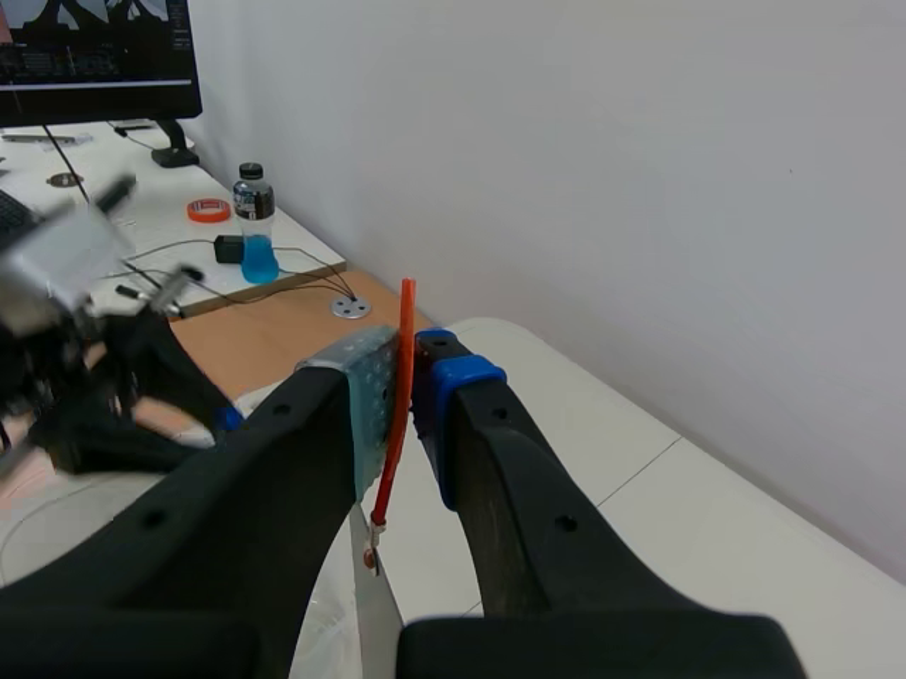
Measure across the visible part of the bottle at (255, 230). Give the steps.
Real span ≈ 22.7 cm
Endpoints: (252, 163), (258, 283)
Apparent span = sqrt((258 - 252)^2 + (283 - 163)^2) = 120 px
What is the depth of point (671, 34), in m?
0.565
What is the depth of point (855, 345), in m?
0.538
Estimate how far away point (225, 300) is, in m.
1.013
